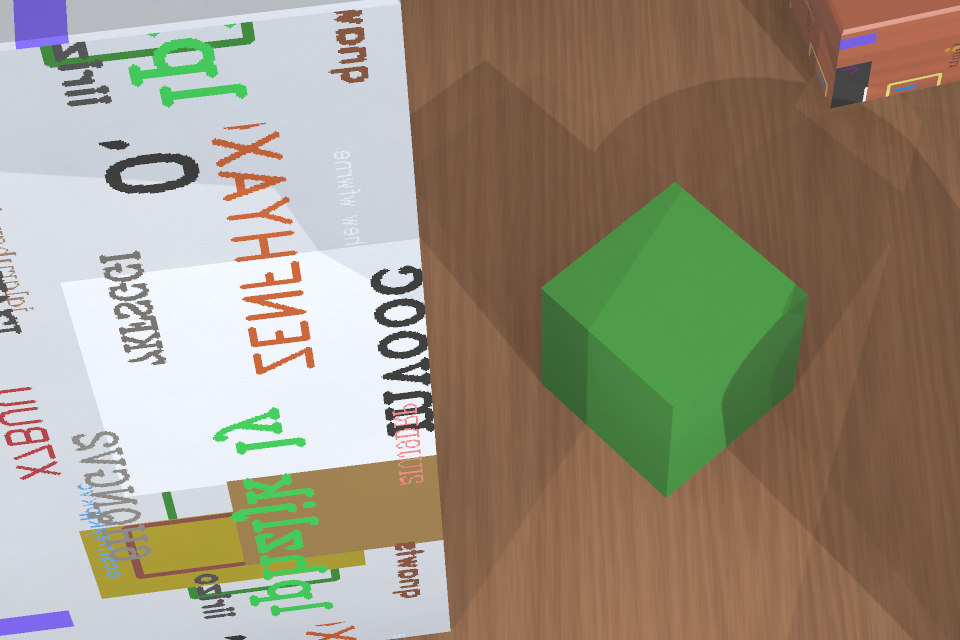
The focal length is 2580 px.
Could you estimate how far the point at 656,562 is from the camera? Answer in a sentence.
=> From the lens, the point at 656,562 is about 54.4 centimeters away.
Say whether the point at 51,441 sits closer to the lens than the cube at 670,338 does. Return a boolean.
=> True
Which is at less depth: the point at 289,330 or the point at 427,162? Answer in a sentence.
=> Comparing the point at 289,330 with the point at 427,162, the nearer to the camera is the point at 289,330.
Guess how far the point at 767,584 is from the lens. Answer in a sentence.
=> The z-distance from the camera to the point at 767,584 is 54.0 centimeters.
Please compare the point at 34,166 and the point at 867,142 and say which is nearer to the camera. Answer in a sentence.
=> Of the point at 34,166 and the point at 867,142, the lower depth value goes to the point at 34,166.
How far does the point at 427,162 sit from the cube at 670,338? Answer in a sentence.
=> Measured in 3D, the distance from the cube at 670,338 to the point at 427,162 is 9.8 centimeters.
